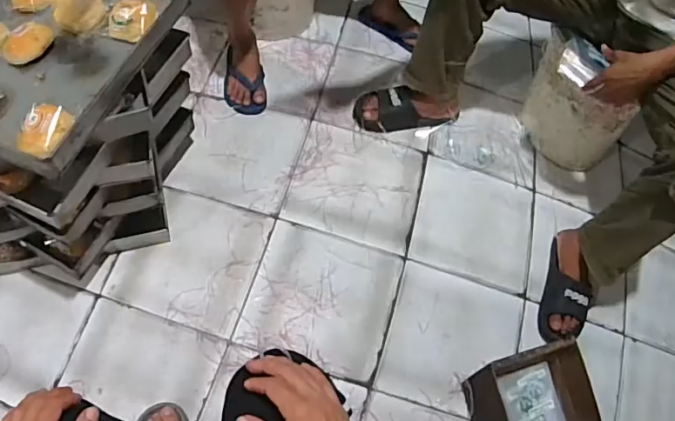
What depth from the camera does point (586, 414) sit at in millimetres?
916

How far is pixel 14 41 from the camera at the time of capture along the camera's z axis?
2.589ft

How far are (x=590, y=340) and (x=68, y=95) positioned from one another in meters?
1.21

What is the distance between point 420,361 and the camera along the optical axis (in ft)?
3.47

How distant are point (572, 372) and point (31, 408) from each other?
37.36 inches

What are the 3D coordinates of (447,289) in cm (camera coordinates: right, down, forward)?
(24.6, 16.6, 115.7)

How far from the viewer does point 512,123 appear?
1.43m

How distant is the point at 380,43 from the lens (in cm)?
156.8

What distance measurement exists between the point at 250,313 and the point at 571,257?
2.412 feet

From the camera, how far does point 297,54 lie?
146.6 cm

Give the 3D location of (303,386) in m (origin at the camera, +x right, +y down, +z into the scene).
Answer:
(-0.029, 0.175, 0.518)

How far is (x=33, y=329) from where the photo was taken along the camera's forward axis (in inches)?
38.92

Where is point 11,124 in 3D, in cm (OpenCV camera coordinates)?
(-52.9, -15.8, 76.3)

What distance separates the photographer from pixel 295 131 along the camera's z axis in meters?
1.32

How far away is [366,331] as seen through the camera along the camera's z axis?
3.546ft

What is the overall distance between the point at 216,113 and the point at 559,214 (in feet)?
3.01
